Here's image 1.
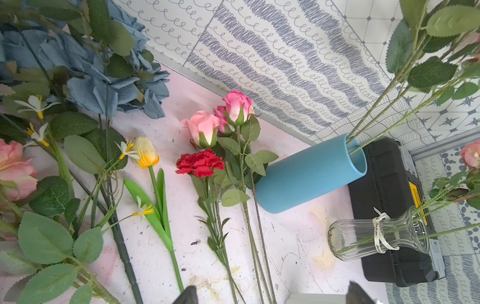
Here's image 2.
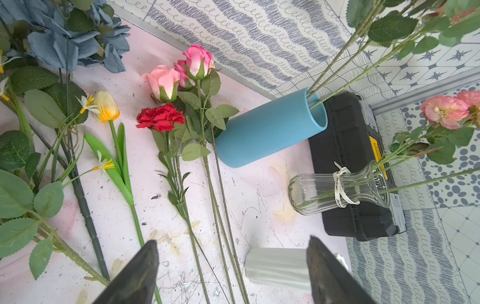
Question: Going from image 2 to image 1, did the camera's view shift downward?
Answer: no

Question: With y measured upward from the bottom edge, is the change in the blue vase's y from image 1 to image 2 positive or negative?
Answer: positive

